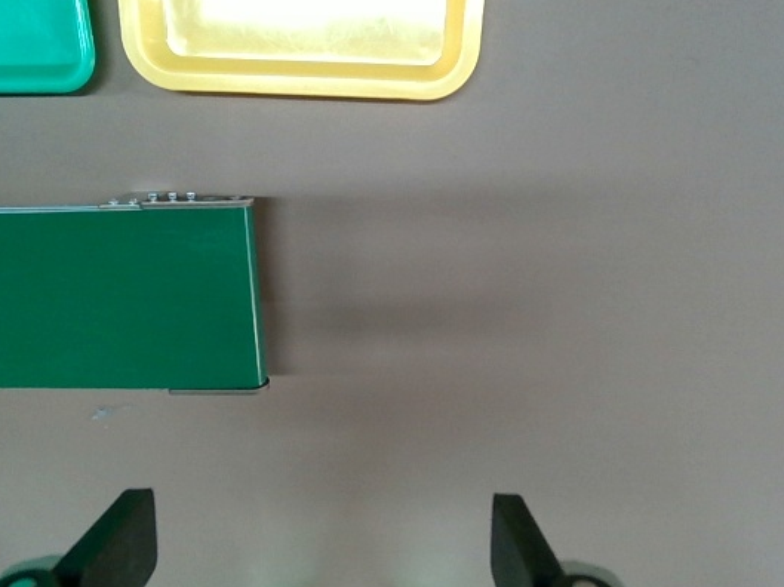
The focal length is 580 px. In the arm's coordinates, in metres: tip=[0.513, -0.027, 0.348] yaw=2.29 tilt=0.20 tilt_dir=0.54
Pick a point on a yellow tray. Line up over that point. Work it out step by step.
Yellow tray: pixel (303, 15)
Where the gripper would land: (365, 241)
Offset right in the image ~ -0.047 m
Offset up in the image ~ 0.179 m
Image right, in the arm's axes = (cos(yaw), sin(yaw)) = (cos(2.29), sin(2.29)) = (-0.659, 0.752)
Image up, in the arm's axes = (-sin(yaw), cos(yaw)) = (-0.752, -0.659)
Move = offset right * image right + offset up * image up = -0.047 * (-0.659, 0.752) + 0.179 * (-0.752, -0.659) = (-0.104, -0.153) m
Target = tip + move = (0.513, -0.027) + (-0.104, -0.153) = (0.409, -0.180) m
Length of the move = sqrt((-0.104)**2 + (-0.153)**2) = 0.185 m
Lined up to begin with (within 0.02 m)? 0.185 >= 0.02, so no
